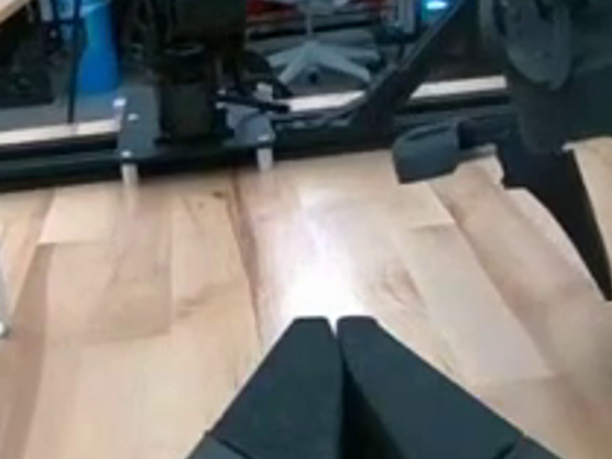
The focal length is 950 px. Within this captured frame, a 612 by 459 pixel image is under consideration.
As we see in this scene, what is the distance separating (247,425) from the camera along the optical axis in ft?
0.252

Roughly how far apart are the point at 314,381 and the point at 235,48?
0.688 metres

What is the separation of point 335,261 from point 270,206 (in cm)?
10.6

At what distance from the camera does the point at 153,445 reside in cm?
41.3

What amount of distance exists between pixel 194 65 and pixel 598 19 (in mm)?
424

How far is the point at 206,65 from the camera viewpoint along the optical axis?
0.738 m

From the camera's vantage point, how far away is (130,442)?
0.414 metres

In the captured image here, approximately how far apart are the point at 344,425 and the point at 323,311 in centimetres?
43.7

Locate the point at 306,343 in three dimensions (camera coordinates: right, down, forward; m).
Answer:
(0.000, 0.012, 0.097)

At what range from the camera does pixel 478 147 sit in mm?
441

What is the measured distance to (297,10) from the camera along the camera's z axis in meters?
3.968

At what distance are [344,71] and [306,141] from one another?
330.3cm

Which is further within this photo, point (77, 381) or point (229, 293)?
point (229, 293)

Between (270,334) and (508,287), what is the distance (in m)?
0.133

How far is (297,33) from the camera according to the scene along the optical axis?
13.231ft

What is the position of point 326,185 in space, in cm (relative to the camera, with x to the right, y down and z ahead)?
(1.4, -3.2, 69.5)

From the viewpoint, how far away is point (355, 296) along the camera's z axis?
531 mm

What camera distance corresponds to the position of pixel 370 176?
708 mm

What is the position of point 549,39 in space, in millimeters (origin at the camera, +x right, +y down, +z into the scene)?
(92, -73, 364)
